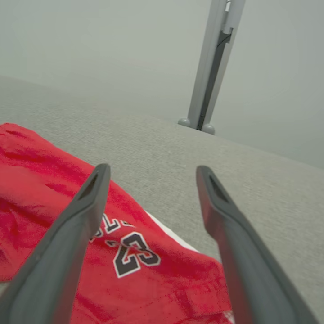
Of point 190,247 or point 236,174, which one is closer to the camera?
point 190,247

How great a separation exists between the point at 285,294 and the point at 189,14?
63.5 centimetres

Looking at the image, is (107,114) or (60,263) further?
(107,114)

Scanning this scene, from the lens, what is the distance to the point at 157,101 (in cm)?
68.9

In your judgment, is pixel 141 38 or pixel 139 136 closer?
pixel 139 136

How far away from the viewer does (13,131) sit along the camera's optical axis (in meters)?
0.244

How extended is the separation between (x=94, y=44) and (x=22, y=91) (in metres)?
0.330

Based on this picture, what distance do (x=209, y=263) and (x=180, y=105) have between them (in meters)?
0.572

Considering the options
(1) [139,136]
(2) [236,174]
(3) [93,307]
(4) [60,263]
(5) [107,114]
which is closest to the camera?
(4) [60,263]

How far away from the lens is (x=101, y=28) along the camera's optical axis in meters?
0.640

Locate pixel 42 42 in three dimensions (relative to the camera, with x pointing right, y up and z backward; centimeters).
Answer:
(-41.5, 41.4, -73.8)

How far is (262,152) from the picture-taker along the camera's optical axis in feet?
1.196

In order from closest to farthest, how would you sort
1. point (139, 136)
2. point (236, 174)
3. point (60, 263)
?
1. point (60, 263)
2. point (236, 174)
3. point (139, 136)

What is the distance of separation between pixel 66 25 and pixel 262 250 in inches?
32.75

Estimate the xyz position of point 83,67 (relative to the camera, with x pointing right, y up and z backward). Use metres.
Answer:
(-0.265, 0.320, -0.728)

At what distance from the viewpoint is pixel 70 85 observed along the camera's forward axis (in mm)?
785

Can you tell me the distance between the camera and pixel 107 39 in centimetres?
65.1

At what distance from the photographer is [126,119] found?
14.94 inches

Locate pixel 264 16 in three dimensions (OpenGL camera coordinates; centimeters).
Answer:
(23.3, 33.2, -49.4)

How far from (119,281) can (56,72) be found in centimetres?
82.8

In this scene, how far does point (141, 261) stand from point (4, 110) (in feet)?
1.138

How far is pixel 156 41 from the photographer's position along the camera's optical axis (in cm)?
60.3

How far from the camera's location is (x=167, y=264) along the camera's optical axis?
0.157m
